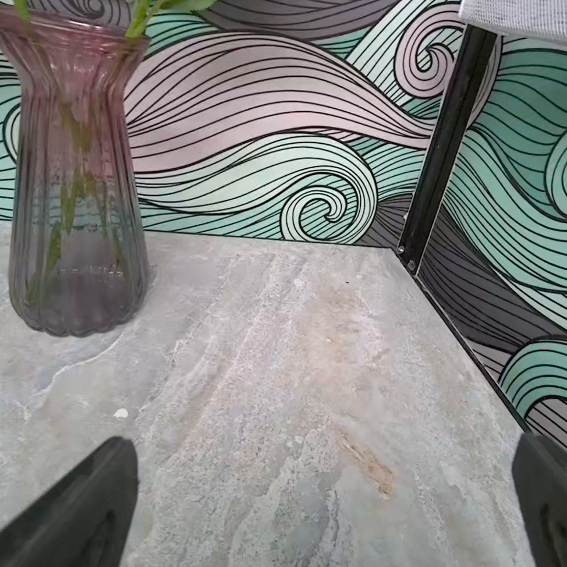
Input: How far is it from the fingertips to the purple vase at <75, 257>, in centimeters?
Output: 27.7
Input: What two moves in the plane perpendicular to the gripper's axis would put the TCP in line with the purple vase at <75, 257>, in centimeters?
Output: left 18.8, down 6.1
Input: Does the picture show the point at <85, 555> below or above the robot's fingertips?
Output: below
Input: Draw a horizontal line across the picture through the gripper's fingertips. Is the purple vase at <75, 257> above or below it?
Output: above
